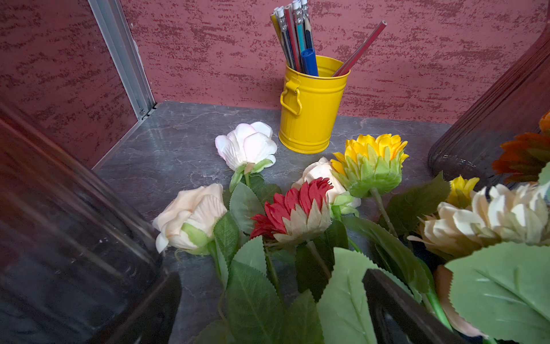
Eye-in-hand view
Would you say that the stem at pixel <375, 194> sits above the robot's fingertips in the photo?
Yes.

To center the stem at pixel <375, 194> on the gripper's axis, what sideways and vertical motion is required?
The sideways and vertical offset from the gripper's axis to the stem at pixel <375, 194> is 112mm right and 29mm down.

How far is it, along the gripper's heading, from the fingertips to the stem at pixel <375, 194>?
In the pointing direction, the distance still to close between the jaws and the stem at pixel <375, 194> is 115mm.

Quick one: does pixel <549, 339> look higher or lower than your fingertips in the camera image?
In the camera image, pixel <549, 339> appears lower than the fingertips.

